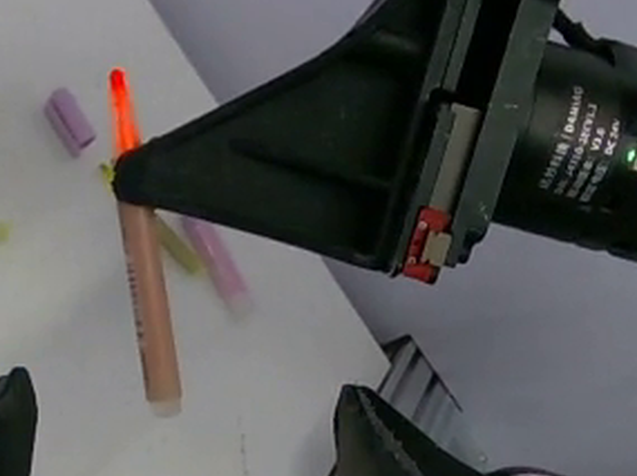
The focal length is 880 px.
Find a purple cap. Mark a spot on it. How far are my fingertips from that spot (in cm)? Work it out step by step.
Where the fingertips would meet: at (185, 400), depth ~ 14.9 cm
Purple cap: at (68, 117), depth ~ 57.7 cm
Ahead = object depth - fingertip depth = 57.7 - 14.9 = 42.8 cm
Right of the fingertips ~ -9.4 cm
Down from the fingertips ~ -13.6 cm
Straight-line distance = sqrt(ahead**2 + right**2 + down**2) = sqrt(42.8**2 + (-9.4)**2 + (-13.6)**2) = 45.9 cm
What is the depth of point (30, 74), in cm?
58.8
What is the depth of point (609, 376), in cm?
76.0
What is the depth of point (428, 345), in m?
0.82
